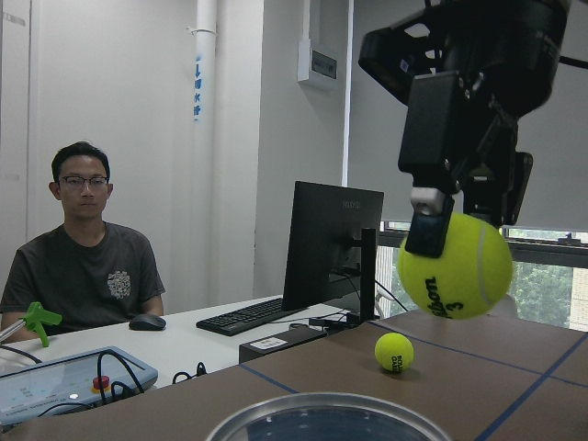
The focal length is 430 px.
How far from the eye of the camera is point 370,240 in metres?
1.17

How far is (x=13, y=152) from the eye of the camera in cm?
212.3

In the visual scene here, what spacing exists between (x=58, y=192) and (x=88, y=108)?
3.503 ft

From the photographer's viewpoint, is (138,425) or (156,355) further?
(156,355)

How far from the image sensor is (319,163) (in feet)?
9.07

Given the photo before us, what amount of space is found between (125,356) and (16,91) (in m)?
1.79

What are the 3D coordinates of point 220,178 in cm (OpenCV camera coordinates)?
(-44.1, -26.4, 257.8)

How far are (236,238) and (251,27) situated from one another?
1.21m

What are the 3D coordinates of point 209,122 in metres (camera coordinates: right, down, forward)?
(-0.502, -0.596, 2.551)

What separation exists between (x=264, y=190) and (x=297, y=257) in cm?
144.4

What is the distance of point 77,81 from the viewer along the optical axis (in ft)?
7.59

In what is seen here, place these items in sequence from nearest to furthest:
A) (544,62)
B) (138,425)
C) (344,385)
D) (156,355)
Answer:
(544,62) < (138,425) < (344,385) < (156,355)

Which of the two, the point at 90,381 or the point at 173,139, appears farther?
the point at 173,139

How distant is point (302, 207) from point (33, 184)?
71.11 inches

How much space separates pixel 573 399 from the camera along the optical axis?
0.68 m

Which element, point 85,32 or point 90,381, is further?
point 85,32

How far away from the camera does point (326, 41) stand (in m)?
2.75

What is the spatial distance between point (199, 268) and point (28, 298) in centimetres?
126.8

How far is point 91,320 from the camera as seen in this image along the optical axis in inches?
56.51

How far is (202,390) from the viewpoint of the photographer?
66.3 centimetres

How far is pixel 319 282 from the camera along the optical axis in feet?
3.68

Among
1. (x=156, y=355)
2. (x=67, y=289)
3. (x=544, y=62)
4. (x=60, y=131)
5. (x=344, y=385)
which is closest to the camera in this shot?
(x=544, y=62)

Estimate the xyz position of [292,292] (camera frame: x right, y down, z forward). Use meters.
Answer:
(-0.003, 0.170, 1.028)
